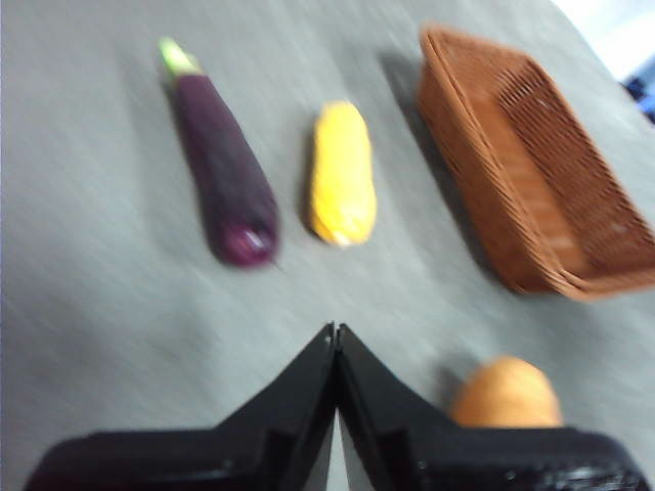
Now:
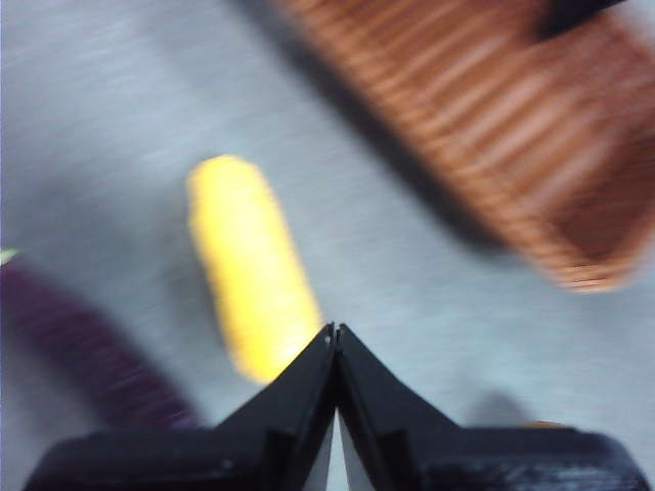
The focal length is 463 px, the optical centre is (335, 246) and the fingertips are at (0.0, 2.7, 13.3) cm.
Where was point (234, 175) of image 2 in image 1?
[350, 115]
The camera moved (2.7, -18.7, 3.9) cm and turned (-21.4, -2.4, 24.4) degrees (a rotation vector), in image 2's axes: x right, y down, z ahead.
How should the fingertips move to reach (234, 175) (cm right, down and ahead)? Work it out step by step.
In image 1: (350, 115)
Lens distortion: small
Corrected for the turn = (350, 115) rotated by (21.4, 2.4, -24.4) degrees = (266, -97)
Parallax in y = -97 - 175 = -272 px
Pixels from centre = -97 - 246 = -343 px
Depth = (focal length · move down - pixels from centre · move ahead) / parallax = (463 · (-18.7) - (-343) · 3.9) / (-272) = (-8658.1 - (-1337.7)) / (-272) = -7320.4 / (-272) = 26.9 cm
Right of the camera = (x - centre x) · depth / focal length = (234 - 335) · 26.9 / 463 = -5.9 cm
Down from the camera = (y - centre y) · depth / focal length = (175 - 246) · 26.9 / 463 = -4.1 cm
Offset = (right, down, depth) - fingertips = (-5.9, -4.1, 26.9) - (0.0, 2.7, 13.3) = (-5.9, -6.8, 13.6) cm
Would closing now pinch that exact spot? no
